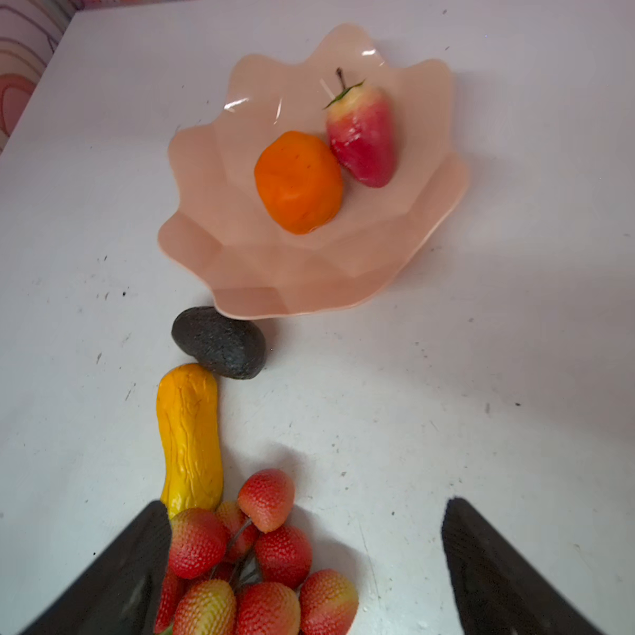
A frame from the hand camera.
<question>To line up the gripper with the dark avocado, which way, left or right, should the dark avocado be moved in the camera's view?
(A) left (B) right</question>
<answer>(B)</answer>
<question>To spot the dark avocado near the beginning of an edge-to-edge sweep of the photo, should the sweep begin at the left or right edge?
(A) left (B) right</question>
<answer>(A)</answer>
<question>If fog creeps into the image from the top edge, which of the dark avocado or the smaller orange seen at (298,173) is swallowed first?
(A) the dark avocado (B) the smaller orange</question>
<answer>(B)</answer>
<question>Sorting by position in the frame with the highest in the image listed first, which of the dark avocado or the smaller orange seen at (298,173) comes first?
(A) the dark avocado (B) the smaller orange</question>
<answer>(B)</answer>
